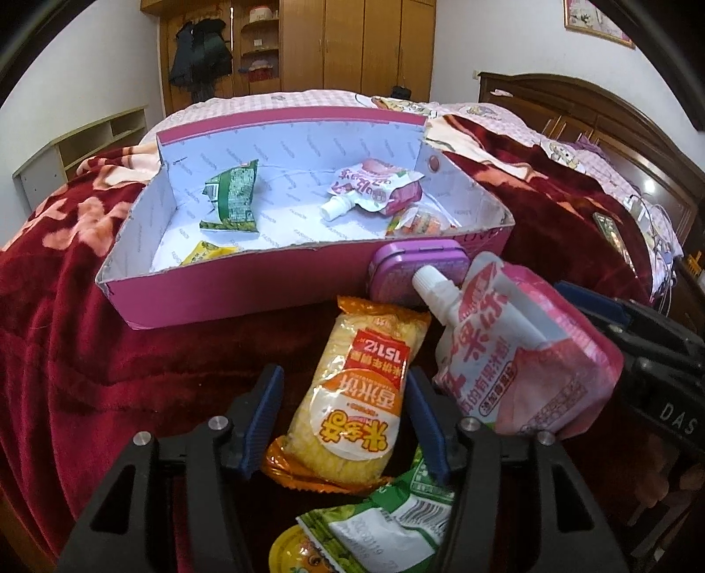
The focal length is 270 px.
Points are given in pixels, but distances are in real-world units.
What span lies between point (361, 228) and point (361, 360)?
142mm

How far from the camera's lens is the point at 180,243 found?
0.202 m

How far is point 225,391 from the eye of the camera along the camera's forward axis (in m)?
0.111

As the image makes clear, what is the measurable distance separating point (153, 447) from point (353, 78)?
305.4cm

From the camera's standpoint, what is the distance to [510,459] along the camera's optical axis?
0.059m

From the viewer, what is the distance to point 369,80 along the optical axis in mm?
2082

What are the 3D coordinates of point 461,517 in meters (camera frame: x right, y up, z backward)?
(0.026, -0.047, -0.040)

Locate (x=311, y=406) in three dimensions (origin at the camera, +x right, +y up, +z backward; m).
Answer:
(-0.011, -0.039, -0.095)

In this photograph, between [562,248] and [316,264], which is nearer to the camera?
[316,264]

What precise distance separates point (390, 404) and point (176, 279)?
0.118m

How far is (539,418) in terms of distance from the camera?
2.63 inches

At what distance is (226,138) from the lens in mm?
206

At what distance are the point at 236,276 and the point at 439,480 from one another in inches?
4.89

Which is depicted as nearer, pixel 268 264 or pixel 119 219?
pixel 268 264

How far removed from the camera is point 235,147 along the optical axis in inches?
8.53

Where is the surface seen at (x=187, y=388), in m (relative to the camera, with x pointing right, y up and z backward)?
(-0.073, -0.041, -0.109)

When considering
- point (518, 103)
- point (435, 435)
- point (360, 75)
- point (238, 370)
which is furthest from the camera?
point (360, 75)

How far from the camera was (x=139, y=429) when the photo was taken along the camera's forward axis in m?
0.089

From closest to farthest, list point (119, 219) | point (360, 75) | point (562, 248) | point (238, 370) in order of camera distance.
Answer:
point (238, 370), point (562, 248), point (119, 219), point (360, 75)

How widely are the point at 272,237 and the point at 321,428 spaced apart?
160 millimetres

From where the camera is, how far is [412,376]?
0.100 meters

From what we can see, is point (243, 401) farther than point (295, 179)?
No

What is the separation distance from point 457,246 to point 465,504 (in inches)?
5.05
